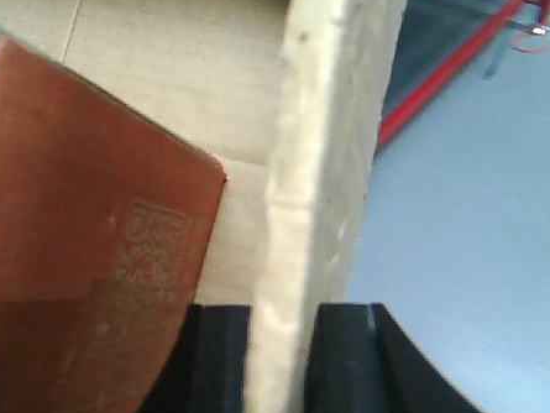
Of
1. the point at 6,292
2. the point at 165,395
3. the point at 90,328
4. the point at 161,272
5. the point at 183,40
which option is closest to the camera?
the point at 165,395

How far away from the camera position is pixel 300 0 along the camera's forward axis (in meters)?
0.097

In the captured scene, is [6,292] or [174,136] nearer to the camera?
[6,292]

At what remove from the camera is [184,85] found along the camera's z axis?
0.285 m

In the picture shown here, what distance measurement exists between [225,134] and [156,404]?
20.2cm

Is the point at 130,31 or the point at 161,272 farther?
the point at 130,31

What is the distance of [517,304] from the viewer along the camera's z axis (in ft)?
3.555

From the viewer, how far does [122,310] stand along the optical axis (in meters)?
0.217

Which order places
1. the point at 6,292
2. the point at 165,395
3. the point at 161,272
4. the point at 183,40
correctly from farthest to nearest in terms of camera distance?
the point at 183,40 > the point at 161,272 > the point at 6,292 > the point at 165,395

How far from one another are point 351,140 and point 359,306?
38 mm

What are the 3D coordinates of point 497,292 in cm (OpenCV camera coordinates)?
(39.2, 15.2, 108.6)

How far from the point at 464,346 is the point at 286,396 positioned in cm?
107.7

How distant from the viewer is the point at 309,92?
9.6 centimetres

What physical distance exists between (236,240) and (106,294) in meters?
0.086

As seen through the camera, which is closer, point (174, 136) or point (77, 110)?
point (77, 110)

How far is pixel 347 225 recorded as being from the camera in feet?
0.488

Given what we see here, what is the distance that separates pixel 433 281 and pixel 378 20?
39.56 inches

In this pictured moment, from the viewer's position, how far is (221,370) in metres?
0.092

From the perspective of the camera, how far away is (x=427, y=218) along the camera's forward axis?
1.128 metres

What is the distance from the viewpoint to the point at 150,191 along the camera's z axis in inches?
8.39

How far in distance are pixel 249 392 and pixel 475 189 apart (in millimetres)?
1165

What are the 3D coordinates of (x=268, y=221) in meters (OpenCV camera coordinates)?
(-0.001, 0.002, 0.097)

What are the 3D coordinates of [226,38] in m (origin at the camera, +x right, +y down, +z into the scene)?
(-0.022, -0.078, 0.281)
